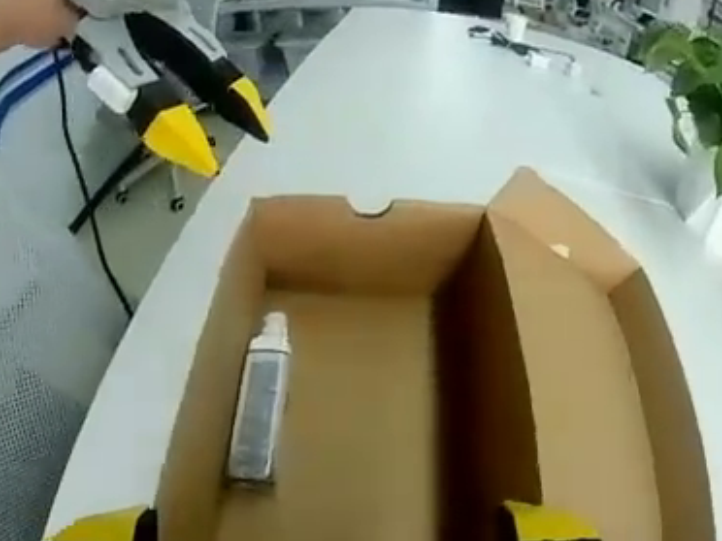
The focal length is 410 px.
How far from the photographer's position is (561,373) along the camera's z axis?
190mm

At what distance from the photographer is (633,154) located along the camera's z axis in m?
0.559

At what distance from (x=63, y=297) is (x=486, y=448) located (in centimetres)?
30.8

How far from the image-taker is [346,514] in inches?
7.81

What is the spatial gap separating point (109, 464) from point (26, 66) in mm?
1655

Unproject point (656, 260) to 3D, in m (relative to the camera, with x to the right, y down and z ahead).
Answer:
(0.333, -0.025, 0.374)

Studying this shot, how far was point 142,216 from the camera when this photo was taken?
5.346 feet

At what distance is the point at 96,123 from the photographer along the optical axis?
1.516 meters

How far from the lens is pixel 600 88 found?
0.810 metres

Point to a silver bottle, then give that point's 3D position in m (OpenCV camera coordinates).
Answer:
(261, 398), at (-0.057, 0.073, 0.220)

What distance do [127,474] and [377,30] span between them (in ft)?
3.685

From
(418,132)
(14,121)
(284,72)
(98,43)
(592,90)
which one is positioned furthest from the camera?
(284,72)

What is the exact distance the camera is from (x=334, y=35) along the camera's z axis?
0.919m

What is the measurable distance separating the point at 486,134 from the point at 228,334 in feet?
1.493

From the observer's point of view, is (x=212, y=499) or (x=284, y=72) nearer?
(x=212, y=499)

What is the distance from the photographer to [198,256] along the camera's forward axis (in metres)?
0.344

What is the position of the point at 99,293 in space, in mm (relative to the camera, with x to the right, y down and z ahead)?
(-222, 13, 299)

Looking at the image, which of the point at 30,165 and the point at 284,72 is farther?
the point at 284,72
